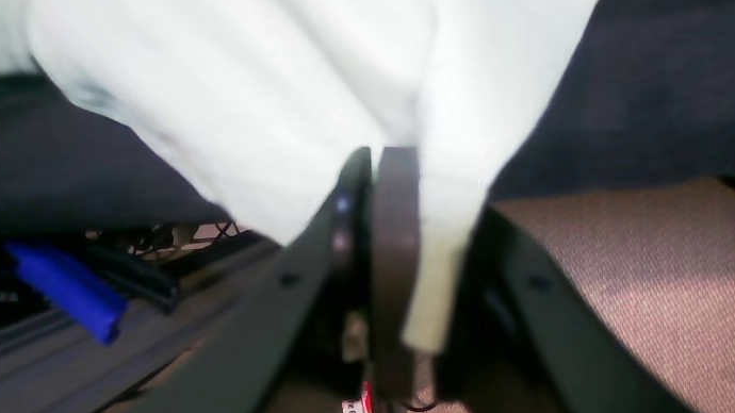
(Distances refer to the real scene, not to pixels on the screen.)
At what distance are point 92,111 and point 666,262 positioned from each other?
0.87 m

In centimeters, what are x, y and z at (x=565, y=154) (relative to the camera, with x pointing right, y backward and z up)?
(6.2, -17.9, 1.6)

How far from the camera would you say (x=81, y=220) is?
0.778 feet

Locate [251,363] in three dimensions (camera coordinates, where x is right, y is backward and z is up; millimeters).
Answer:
(-13, -69, -19)

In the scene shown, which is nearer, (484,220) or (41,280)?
(484,220)

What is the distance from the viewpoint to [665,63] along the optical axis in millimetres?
166

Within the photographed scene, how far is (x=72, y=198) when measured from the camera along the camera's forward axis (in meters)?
0.23

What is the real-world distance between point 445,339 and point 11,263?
0.27m

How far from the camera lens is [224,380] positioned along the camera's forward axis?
0.07 m

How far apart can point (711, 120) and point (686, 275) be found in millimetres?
812

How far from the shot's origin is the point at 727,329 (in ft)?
2.82

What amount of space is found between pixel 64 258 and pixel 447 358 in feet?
0.82

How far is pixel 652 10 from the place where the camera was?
164 mm

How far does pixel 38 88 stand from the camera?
22.6 cm

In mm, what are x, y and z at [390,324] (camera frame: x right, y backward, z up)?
(4, -92, -19)

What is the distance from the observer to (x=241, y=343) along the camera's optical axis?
7.3 cm

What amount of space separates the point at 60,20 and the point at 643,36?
17.5cm

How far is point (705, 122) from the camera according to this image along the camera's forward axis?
0.17 meters

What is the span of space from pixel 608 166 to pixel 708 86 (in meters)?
0.04
